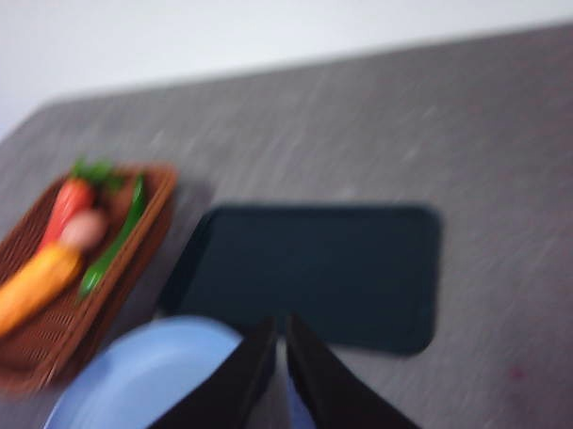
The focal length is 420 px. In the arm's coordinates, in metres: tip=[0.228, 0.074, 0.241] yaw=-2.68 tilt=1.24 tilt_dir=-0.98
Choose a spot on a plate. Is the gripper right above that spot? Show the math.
Plate: pixel (148, 380)
Going straight down, the gripper lands: below the image
Offset right in the image ≈ -0.198 m
Offset up in the image ≈ 0.124 m
Image right, in the arm's axes = (cos(yaw), sin(yaw)) = (cos(-2.68), sin(-2.68)) = (-0.895, -0.445)
Image up, in the arm's axes = (-sin(yaw), cos(yaw)) = (0.445, -0.895)
Move = offset right · image right + offset up · image up = -0.198 · (-0.895, -0.445) + 0.124 · (0.445, -0.895) = (0.232, -0.023) m
Goal = tip + move = (0.228, 0.074) + (0.232, -0.023) = (0.460, 0.051) m
Length of the move = √(0.232² + (-0.023)²) = 0.233 m
Lined up (within 0.02 m)? 0.233 ≥ 0.02, so no
